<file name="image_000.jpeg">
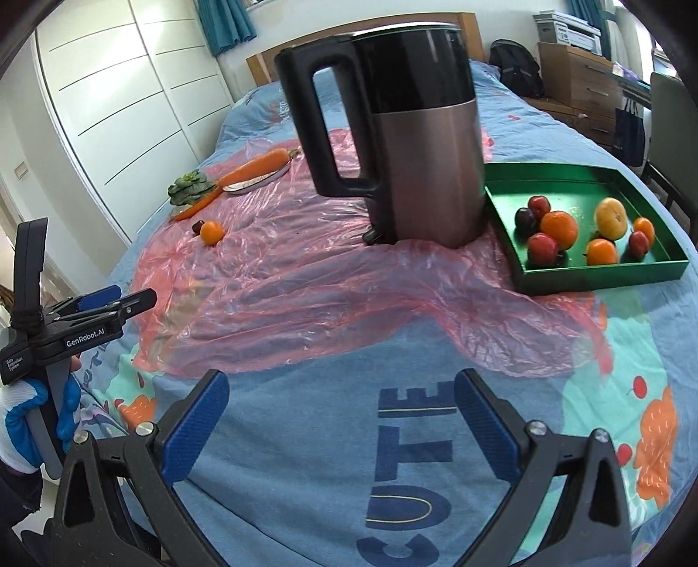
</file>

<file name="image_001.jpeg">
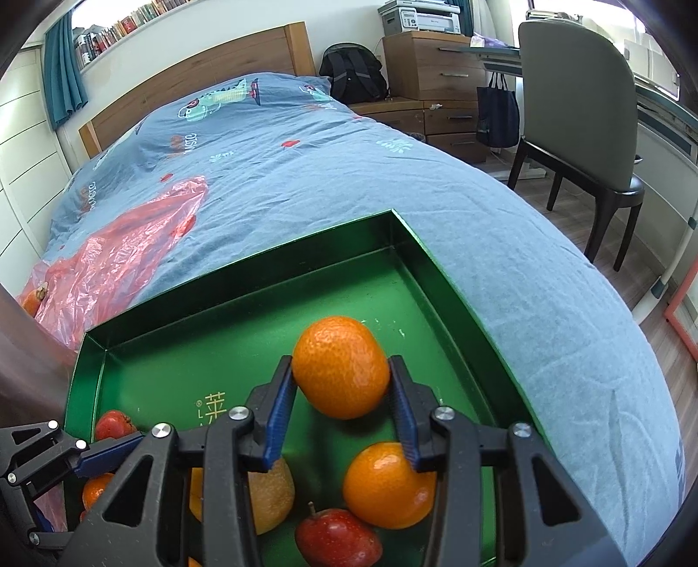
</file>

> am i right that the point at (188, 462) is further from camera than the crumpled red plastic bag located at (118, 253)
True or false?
False
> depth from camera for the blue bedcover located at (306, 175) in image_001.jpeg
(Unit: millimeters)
Approx. 336 millimetres
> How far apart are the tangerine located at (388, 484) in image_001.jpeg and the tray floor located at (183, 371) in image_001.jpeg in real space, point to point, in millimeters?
Approx. 153 millimetres
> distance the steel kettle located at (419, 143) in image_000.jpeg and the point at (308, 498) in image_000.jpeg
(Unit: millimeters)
Approx. 299 millimetres
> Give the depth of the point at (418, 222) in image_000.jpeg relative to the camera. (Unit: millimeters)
Approx. 263 millimetres
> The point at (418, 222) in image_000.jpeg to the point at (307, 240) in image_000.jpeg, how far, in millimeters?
Approx. 149 millimetres
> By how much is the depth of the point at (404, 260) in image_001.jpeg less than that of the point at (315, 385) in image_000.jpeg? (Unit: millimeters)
32 millimetres
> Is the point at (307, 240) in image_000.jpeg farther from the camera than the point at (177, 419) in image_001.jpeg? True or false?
True
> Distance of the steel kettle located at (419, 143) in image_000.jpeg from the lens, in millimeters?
Approx. 199 millimetres
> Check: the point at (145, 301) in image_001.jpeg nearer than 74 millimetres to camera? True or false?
False
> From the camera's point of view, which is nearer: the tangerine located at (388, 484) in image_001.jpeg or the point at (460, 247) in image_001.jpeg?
The tangerine located at (388, 484) in image_001.jpeg
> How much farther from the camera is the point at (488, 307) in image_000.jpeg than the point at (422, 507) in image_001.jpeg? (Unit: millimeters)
136 millimetres
